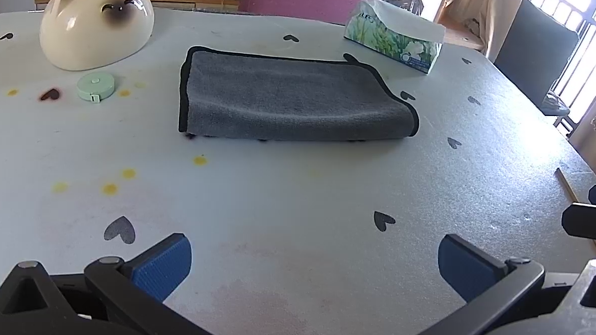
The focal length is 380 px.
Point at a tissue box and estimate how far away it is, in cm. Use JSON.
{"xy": [403, 36], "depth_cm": 62.9}
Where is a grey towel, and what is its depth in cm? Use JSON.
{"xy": [233, 95], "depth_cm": 44.7}
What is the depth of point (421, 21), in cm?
63.9
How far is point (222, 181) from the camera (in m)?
0.356
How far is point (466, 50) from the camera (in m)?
0.846
